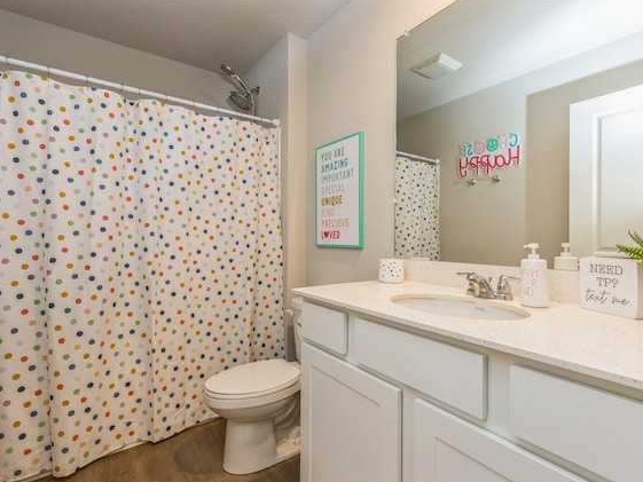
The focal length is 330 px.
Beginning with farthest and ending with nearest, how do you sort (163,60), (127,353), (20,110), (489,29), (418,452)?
1. (163,60)
2. (127,353)
3. (20,110)
4. (489,29)
5. (418,452)

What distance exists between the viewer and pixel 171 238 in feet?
6.13

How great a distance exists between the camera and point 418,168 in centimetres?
151

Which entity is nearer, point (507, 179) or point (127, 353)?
point (507, 179)

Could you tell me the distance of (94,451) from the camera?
5.51 feet

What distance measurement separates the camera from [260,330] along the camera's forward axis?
7.11 ft

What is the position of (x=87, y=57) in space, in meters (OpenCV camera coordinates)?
(-1.58, -1.25, 2.27)

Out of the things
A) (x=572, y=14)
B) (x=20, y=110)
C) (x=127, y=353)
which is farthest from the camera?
(x=127, y=353)

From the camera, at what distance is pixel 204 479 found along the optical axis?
1.53 metres

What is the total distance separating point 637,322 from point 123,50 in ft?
10.3

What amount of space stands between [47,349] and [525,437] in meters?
1.95

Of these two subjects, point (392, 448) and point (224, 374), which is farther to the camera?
point (224, 374)

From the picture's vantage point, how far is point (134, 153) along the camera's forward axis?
1.79 meters

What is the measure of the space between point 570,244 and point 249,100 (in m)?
2.25

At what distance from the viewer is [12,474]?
1.51 meters

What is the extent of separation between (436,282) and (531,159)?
0.60 metres

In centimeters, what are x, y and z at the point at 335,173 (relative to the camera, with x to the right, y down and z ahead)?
(8, -40, 194)

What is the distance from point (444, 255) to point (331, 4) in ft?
5.17

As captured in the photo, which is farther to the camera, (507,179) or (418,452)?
(507,179)

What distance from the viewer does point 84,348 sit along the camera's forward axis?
1643mm

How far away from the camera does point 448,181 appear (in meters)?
1.39

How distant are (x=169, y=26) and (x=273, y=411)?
93.9 inches

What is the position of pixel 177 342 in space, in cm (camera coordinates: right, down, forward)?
(-81, 58, 188)
